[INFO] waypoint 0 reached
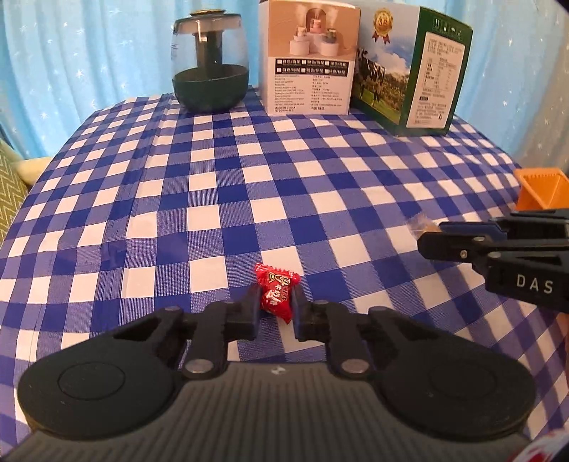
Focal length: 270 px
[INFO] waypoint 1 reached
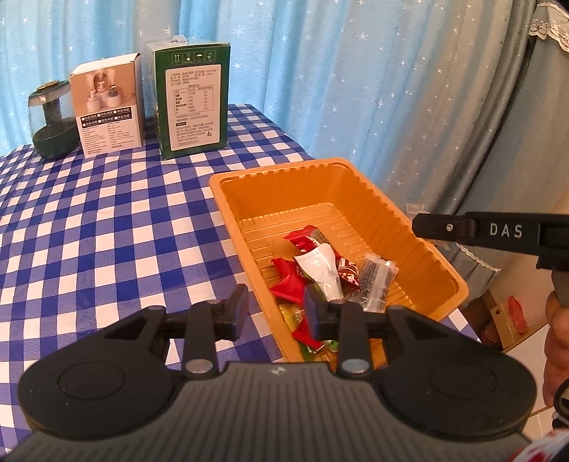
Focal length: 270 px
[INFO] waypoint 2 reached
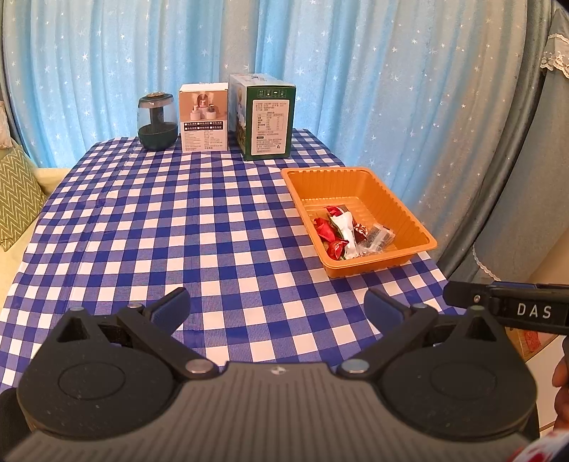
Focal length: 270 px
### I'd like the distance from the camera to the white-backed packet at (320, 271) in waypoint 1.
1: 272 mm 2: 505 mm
1

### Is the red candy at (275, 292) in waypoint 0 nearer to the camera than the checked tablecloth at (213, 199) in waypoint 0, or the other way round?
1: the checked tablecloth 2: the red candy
2

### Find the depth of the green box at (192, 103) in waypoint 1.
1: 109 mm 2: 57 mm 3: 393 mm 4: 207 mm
3

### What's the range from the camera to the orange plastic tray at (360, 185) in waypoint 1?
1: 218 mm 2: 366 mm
2

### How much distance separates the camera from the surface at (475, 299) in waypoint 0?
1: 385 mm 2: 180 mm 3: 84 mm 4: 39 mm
2

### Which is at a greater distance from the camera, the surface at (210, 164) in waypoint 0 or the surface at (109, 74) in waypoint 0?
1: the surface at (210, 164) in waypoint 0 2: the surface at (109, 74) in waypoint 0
2

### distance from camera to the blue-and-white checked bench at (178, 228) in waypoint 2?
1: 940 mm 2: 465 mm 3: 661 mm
2

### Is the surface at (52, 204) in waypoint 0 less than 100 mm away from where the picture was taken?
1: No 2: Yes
1

